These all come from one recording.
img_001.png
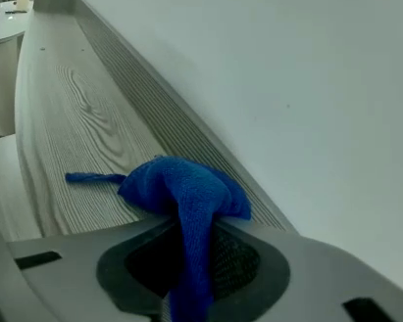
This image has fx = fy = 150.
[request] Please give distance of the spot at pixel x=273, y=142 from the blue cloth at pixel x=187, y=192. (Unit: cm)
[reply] 7.1 cm
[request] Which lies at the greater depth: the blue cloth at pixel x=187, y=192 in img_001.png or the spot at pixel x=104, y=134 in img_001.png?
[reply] the spot at pixel x=104, y=134 in img_001.png
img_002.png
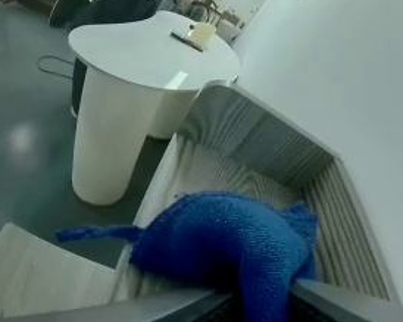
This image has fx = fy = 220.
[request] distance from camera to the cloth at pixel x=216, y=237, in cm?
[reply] 9.9 cm
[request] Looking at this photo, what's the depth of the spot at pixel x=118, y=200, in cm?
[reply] 116.1 cm
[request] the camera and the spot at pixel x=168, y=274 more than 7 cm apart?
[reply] yes
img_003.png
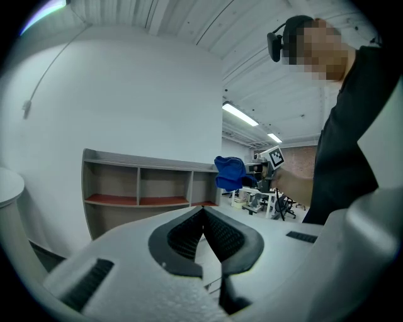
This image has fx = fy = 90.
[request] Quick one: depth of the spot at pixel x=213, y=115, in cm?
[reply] 89.2 cm
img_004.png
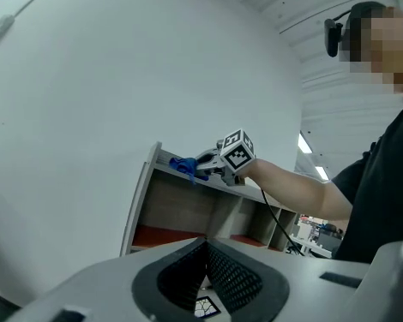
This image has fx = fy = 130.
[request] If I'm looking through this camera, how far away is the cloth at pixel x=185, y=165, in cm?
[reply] 36.8 cm
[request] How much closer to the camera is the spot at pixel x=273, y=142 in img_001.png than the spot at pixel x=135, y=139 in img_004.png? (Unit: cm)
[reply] 29.8 cm
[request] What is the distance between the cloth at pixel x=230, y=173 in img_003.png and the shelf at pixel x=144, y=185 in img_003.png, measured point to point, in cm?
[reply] 55.1 cm
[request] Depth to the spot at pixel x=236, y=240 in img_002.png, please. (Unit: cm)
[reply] 9.4 cm
